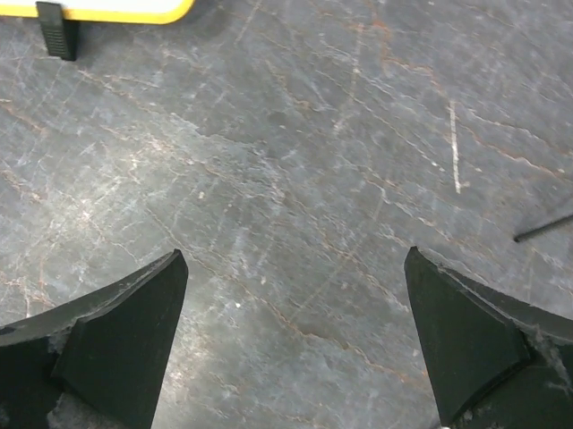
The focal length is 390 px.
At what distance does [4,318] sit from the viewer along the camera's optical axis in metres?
0.258

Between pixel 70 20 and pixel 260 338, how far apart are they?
0.791ft

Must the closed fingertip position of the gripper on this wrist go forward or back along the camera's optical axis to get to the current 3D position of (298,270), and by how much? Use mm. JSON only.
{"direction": "forward", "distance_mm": 123}

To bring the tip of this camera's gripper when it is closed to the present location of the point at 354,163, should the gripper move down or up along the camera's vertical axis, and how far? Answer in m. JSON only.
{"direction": "up", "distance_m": 0.054}

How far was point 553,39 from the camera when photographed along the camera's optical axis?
292mm

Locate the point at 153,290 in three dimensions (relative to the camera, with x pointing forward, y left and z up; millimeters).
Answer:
(112, 38, -22)

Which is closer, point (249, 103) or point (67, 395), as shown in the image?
point (67, 395)

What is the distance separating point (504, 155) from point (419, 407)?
19.8cm

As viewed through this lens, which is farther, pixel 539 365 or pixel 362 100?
pixel 362 100

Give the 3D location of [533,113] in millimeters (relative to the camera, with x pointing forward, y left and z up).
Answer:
(289, -189, 78)

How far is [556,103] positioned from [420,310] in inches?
10.21

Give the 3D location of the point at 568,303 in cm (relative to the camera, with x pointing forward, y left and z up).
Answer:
(28.6, -21.6, -6.8)

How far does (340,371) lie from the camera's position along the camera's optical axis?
0.272 m

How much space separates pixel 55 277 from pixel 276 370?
16.1 centimetres

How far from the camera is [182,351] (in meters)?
0.265

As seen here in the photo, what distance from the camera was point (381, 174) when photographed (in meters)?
0.279

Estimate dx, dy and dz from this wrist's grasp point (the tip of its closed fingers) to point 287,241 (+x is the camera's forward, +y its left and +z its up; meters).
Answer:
(0.123, 0.002, -0.002)

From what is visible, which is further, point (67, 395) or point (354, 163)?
point (354, 163)

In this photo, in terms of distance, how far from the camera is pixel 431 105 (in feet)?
0.929

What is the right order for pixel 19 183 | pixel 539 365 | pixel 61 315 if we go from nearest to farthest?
pixel 539 365 < pixel 61 315 < pixel 19 183

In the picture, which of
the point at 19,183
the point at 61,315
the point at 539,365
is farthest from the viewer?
the point at 19,183

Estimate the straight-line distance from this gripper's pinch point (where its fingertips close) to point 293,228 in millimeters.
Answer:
124

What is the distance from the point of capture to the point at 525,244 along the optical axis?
28.5 cm

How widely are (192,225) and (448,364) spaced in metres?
0.199

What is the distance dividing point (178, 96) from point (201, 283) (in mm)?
130

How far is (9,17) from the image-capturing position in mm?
264

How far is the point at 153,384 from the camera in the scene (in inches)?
4.42
